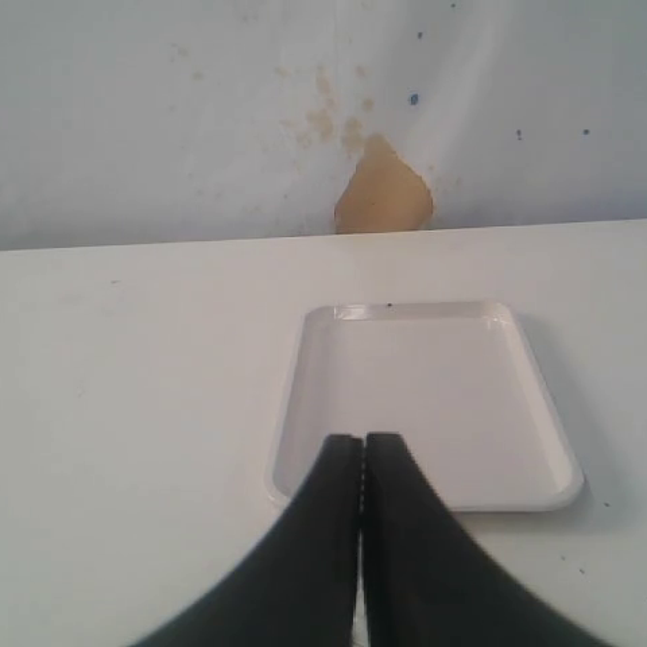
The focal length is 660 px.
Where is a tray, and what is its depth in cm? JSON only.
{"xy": [438, 374], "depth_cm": 47.9}
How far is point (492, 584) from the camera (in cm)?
7.1
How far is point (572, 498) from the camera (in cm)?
35.7
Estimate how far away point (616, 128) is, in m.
0.686
